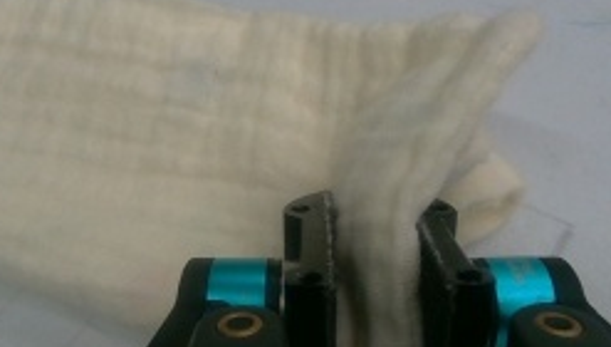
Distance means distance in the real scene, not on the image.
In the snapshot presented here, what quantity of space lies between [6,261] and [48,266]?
1.6 centimetres

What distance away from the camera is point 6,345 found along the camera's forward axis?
0.11m

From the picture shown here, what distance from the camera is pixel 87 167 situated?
0.377 feet

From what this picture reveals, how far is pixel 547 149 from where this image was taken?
12.7cm

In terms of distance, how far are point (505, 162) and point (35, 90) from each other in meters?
0.11

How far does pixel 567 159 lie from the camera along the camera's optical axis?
125mm

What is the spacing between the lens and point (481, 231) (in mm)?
103

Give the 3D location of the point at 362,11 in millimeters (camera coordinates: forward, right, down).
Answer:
(162, 17, -47)

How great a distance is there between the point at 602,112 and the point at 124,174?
0.370ft

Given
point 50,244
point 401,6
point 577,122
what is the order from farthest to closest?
point 401,6
point 577,122
point 50,244

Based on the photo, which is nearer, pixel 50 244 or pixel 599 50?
pixel 50 244

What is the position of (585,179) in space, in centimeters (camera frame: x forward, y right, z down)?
(12.1, 6.3, 0.1)

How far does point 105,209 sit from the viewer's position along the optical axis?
108 millimetres

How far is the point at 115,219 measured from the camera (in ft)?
0.35

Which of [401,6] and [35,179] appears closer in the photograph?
[35,179]

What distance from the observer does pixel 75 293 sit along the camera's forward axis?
0.10 meters

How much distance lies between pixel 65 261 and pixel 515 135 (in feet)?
0.34
